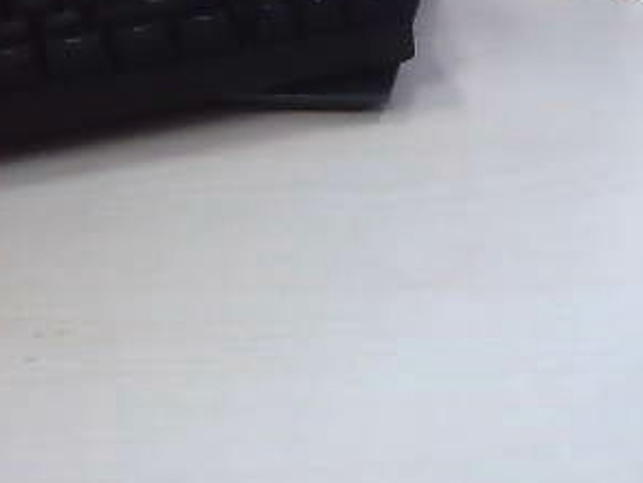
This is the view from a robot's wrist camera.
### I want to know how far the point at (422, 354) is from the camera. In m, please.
The point at (422, 354) has a depth from the camera of 0.294 m.

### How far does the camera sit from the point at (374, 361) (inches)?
The point at (374, 361) is at a depth of 11.6 in.

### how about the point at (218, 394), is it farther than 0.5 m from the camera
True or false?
False.

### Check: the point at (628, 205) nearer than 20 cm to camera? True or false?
False.

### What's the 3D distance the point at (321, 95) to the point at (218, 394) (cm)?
The vector from the point at (321, 95) to the point at (218, 394) has a length of 16.1 cm.

